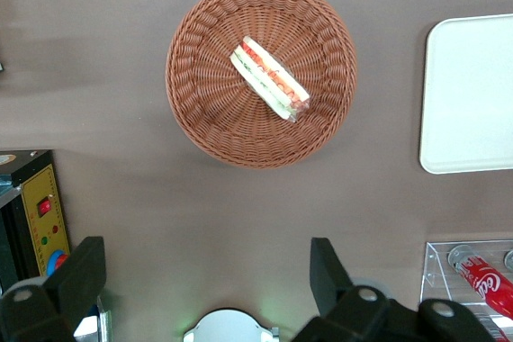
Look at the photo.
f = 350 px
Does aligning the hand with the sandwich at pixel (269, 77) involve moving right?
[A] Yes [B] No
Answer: A
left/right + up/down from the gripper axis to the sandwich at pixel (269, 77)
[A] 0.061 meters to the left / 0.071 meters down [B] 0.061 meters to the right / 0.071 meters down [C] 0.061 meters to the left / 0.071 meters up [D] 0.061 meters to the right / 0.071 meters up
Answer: D
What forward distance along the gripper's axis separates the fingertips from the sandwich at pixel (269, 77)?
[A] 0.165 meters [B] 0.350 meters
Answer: B
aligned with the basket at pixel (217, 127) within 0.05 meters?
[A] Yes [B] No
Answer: A
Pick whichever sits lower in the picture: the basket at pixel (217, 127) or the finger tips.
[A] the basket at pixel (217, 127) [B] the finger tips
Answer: B
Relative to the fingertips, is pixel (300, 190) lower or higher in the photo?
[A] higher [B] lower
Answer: A
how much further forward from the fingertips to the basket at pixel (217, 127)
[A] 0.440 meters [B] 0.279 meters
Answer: A
